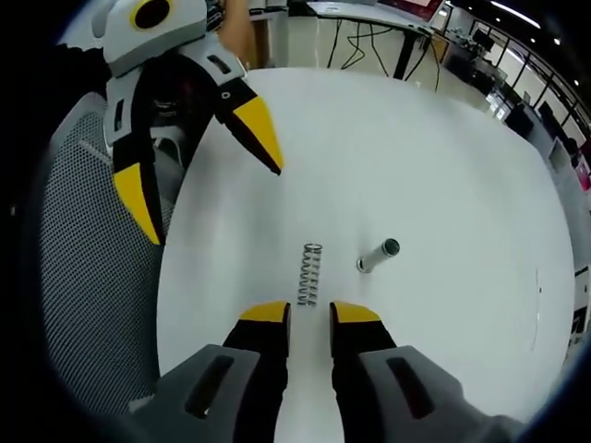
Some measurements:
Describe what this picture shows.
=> A gripper with yellow-tipped fingers points at a white table holding a coil spring and a small metal cylinder, with another yellow-tipped gripper at the upper left and an office-like room behind.
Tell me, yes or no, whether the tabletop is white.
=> Yes, the tabletop is white.
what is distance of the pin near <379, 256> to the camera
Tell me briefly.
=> About 118 millimetres.
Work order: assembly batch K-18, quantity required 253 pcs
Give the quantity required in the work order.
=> 253 pcs
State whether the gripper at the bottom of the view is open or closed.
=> The gripper is open, with a gap between its fingers.
